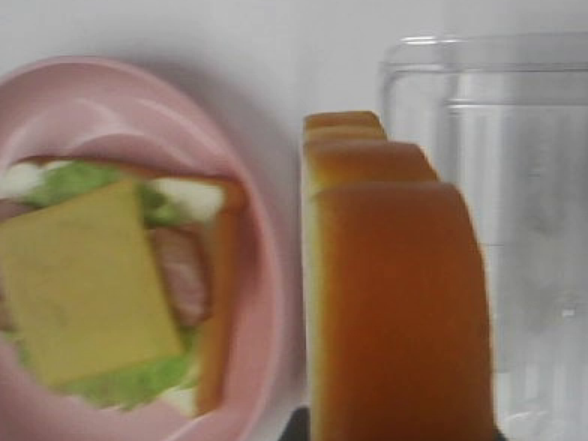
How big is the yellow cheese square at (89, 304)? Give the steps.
Real size ≈ 7.8 cm
Edges: (60, 205), (108, 369)
Apparent size = √((108 − 60)² + (369 − 205)²) = 171 px
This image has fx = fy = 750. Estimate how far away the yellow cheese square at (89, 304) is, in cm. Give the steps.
Distance from the camera = focal length × real size ÷ apparent size = 750 × 7.8 ÷ 171 = 34.2 cm
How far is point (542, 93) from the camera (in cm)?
30.2
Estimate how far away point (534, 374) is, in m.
0.31
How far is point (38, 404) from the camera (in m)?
0.39
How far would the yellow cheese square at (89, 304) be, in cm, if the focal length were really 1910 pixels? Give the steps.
Distance from the camera = focal length × real size ÷ apparent size = 1910 × 7.8 ÷ 171 = 87.1 cm
